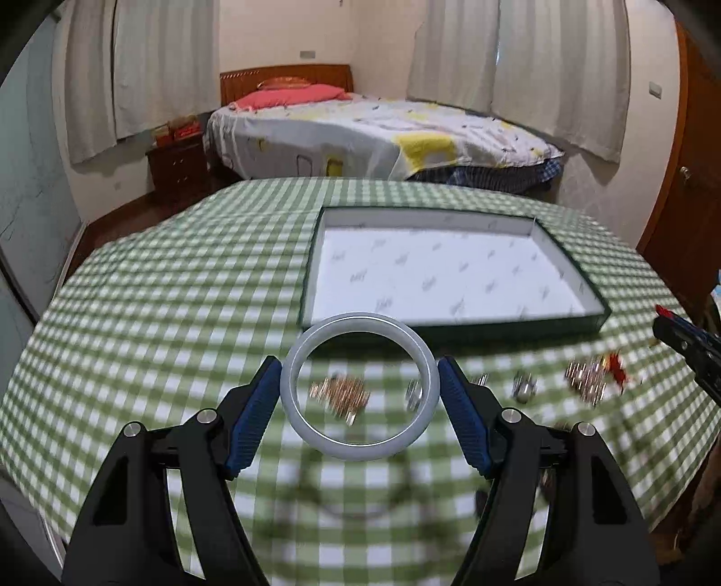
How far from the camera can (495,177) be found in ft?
2.91

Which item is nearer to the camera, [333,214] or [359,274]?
[359,274]

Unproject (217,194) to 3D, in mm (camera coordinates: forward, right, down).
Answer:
(539, -321, -217)

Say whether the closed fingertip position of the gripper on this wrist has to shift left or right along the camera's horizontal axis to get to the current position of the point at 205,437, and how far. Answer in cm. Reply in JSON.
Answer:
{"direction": "left", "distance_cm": 4.3}

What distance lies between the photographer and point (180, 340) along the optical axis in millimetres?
226

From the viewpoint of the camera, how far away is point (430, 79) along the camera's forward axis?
1628mm

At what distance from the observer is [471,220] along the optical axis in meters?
0.37

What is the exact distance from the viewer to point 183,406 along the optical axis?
0.18 meters

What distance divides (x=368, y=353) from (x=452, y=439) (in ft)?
0.32

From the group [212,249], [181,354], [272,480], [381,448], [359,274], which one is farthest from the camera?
[212,249]

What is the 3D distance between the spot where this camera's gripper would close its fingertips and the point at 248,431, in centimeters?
6.8

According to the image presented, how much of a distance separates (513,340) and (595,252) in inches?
13.70

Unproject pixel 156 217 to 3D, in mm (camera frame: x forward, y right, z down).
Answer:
(1545, -1468, -531)

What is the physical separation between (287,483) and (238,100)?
2437 mm

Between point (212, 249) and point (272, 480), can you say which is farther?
point (212, 249)

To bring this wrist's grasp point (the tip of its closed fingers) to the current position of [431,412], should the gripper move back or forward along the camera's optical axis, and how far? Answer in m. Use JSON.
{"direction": "back", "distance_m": 0.023}

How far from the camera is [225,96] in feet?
5.54

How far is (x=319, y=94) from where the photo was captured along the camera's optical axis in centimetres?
177.5

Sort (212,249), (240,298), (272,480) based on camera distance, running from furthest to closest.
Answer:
(212,249) > (240,298) > (272,480)

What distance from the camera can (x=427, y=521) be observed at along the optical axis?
0.12 m

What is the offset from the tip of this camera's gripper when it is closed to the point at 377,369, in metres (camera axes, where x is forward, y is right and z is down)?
(0.085, 0.014, 0.028)

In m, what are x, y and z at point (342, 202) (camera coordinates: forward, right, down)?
(0.485, -0.032, -0.160)

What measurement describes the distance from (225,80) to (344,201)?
2.23 meters

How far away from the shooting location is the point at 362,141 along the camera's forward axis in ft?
2.08

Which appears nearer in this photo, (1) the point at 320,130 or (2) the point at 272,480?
(2) the point at 272,480

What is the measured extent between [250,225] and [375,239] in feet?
0.63

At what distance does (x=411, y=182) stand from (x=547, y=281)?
1.260 ft
